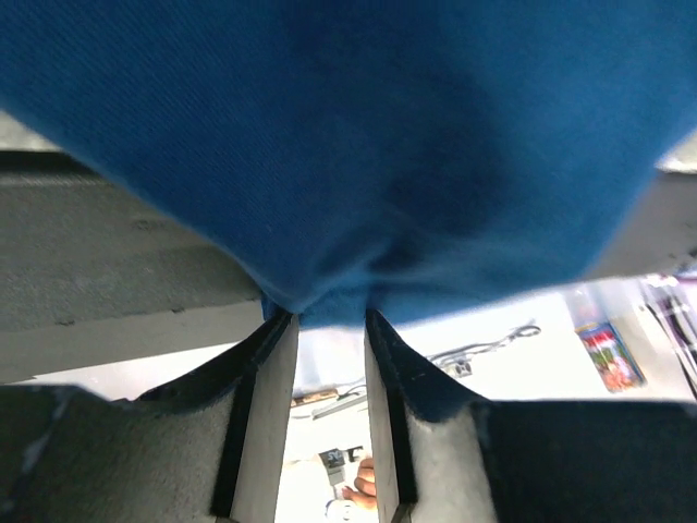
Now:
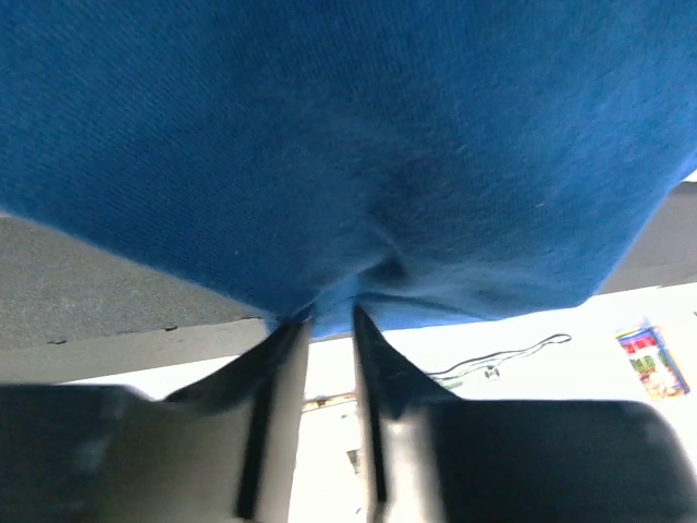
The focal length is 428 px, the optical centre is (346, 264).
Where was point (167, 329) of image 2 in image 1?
[174, 311]
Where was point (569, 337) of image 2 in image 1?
[538, 329]
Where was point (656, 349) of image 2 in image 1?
[613, 342]
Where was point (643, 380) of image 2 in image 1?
[602, 371]
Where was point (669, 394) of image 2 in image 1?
[626, 384]
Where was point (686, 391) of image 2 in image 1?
[642, 380]
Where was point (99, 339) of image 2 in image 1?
[105, 321]
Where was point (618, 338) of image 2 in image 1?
[578, 332]
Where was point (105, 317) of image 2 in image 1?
[115, 297]
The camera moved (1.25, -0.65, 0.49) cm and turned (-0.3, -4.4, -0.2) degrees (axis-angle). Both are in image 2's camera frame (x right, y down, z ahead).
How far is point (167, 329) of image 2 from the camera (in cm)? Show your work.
Same point in image 1: (174, 311)
Lens distortion: small
Corrected for the turn = (174, 311) rotated by (0.3, 4.4, 0.2) degrees = (211, 307)
Shift in x = 211 - 167 = 44 px
Pixels from centre = 211 - 346 = -135 px
Depth = (focal length * move right - pixels from centre * move ahead) / shift = (428 * 1.25 - (-135) * 0.49) / 44 = (535 - (-66.15)) / 44 = 601.15 / 44 = 13.7 cm
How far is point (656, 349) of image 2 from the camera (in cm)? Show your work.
Same point in image 1: (613, 342)
Lens distortion: small
Corrected for the turn = (613, 342) rotated by (0.3, 4.4, 0.2) degrees = (660, 345)
Shift in x = 660 - 656 = 4 px, too small to triangulate
Depth by eye ~ 70.4 cm
